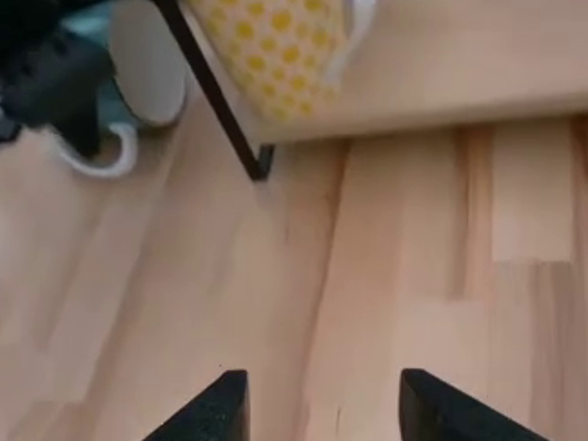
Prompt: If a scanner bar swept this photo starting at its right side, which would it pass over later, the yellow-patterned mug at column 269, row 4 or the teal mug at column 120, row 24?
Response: the teal mug

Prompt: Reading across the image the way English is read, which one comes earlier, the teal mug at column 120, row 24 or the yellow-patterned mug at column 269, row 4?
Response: the teal mug

